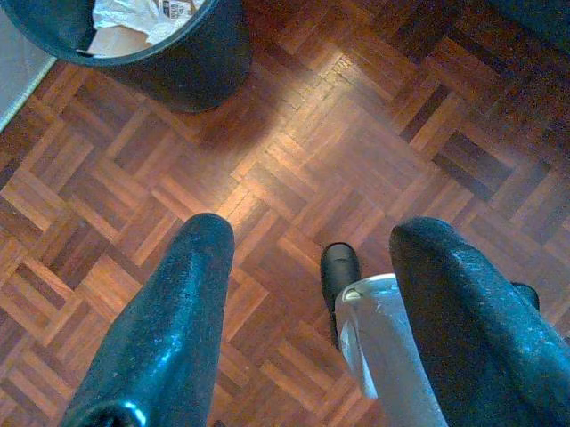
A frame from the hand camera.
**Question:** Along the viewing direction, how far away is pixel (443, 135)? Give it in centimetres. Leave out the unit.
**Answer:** 64.6

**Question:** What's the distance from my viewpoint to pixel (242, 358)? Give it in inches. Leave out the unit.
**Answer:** 25.7

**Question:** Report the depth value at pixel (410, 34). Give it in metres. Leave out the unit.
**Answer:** 0.655

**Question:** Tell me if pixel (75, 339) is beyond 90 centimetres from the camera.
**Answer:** no

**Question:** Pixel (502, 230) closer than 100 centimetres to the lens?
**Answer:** yes

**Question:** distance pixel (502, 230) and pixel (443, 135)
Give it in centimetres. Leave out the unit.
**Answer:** 20.0

